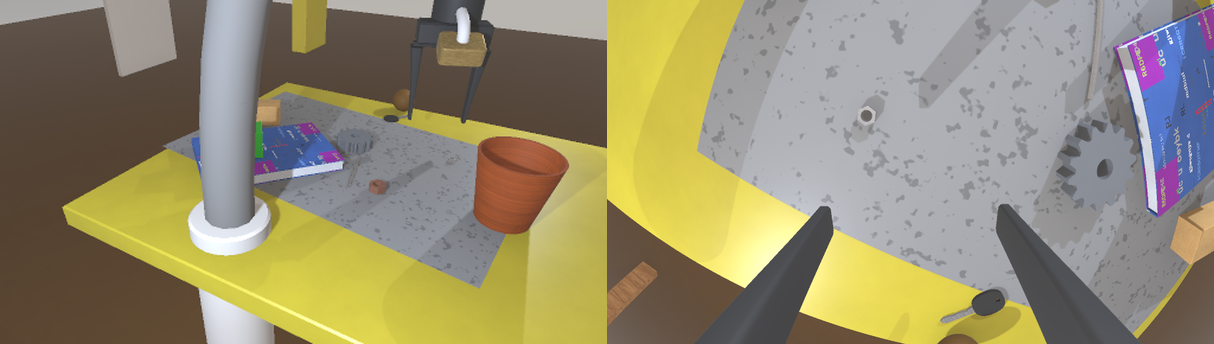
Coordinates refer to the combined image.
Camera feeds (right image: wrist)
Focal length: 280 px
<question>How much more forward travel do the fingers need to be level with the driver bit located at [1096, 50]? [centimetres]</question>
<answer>4.2 centimetres</answer>
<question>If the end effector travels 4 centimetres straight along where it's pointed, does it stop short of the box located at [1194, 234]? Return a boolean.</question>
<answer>false</answer>
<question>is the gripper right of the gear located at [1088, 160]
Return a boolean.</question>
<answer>false</answer>
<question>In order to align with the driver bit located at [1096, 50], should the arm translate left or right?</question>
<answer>right</answer>
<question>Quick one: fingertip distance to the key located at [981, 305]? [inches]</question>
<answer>4.6 inches</answer>
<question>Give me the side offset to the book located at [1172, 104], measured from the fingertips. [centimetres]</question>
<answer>17.8 centimetres to the right</answer>
